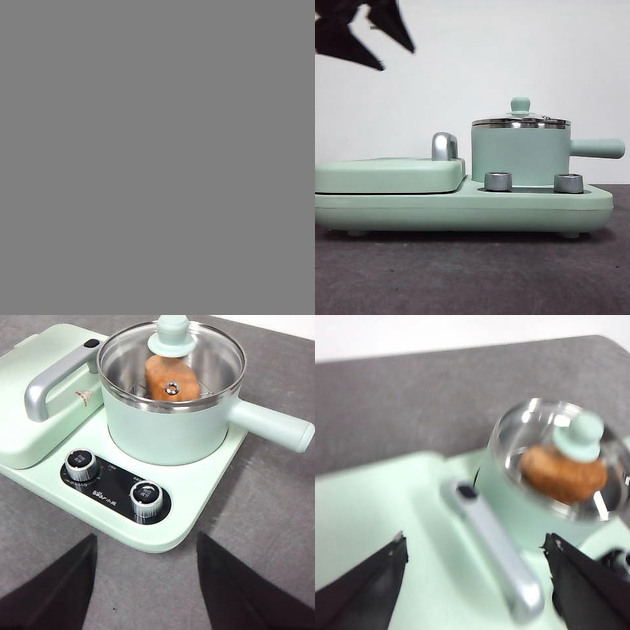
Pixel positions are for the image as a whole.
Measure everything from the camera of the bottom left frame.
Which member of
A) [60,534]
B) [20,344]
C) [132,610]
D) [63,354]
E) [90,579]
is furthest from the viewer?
[20,344]

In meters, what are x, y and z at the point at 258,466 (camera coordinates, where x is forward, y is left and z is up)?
(0.428, -0.139, 0.008)

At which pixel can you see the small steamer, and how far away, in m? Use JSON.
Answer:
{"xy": [170, 423], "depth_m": 0.300}

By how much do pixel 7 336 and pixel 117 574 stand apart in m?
0.578

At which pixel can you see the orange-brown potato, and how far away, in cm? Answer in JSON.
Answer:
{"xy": [170, 379], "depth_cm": 32.1}

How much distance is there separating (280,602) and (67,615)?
2.30 inches

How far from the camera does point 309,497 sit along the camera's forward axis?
0.396m

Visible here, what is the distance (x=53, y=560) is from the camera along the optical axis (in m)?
0.339

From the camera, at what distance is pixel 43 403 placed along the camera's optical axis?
33.7 cm

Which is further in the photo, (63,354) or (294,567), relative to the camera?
(63,354)

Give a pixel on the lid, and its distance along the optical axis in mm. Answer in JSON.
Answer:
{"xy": [173, 338], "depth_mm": 299}

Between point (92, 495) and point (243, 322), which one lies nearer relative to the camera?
point (92, 495)

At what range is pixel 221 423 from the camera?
1.079 feet

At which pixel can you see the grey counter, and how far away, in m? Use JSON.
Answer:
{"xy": [275, 531], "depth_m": 0.366}

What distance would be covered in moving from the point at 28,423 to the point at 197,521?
0.229 m

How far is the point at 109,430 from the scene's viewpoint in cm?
37.7

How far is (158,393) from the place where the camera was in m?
0.324

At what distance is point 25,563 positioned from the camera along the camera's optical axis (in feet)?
1.102

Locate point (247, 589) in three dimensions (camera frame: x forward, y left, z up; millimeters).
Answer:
(81, -23, -30)

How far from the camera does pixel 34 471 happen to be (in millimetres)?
346

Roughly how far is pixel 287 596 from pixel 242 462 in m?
0.367
